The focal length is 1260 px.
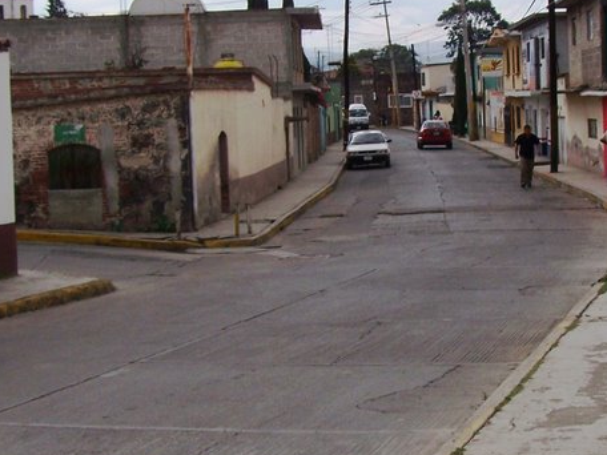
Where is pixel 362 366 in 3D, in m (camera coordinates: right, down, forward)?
(0.55, 1.28, 11.62)

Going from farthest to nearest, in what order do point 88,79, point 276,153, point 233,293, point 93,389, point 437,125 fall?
point 437,125 > point 276,153 > point 88,79 > point 233,293 > point 93,389

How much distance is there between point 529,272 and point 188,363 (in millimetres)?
8173

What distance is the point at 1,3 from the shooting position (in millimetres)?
66452

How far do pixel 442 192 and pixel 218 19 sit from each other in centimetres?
1767

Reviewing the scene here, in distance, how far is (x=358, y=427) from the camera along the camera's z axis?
911cm

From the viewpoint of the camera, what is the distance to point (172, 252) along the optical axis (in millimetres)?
25464

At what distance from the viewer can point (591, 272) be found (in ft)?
61.2

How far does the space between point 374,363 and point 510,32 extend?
178ft

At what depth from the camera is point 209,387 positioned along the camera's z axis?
1087cm

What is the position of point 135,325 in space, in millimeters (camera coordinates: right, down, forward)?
(-1989, 1156, 15226)

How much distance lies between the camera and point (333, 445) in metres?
8.61

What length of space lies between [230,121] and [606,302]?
17.7m

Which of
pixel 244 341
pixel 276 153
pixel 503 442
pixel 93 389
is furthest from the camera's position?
pixel 276 153

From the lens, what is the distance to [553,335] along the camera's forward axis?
12.7 metres

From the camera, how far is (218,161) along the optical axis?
99.0 ft

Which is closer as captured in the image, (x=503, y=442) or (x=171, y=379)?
(x=503, y=442)

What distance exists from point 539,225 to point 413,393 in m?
17.2

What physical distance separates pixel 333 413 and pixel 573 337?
12.1 ft

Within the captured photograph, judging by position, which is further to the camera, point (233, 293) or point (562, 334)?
point (233, 293)

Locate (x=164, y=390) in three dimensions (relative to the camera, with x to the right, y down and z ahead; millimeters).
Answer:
(-1166, 1373, 10827)

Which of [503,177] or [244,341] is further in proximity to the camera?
[503,177]

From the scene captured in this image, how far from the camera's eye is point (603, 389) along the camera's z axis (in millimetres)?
9680
